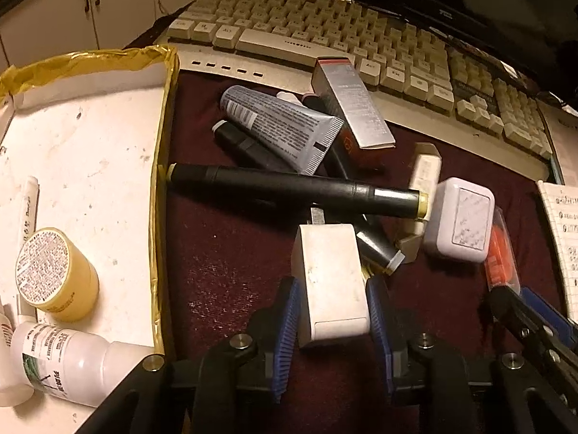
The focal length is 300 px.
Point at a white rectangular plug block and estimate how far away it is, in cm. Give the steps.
Location: (329, 278)
Endpoints: (301, 286), (365, 280)
Apparent size = √((365 - 301)² + (286 - 280)²) = 64 px
Real size ≈ 2.5 cm
Distance from the camera = focal length × real size / apparent size = 300 × 2.5 / 64 = 11.7 cm
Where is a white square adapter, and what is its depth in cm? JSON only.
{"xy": [461, 225], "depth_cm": 15.9}
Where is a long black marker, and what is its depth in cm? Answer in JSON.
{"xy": [289, 184], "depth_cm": 14.6}
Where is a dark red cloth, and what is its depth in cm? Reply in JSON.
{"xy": [231, 254], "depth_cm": 15.0}
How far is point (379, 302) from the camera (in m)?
0.103
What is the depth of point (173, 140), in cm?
17.8
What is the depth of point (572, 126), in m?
0.296
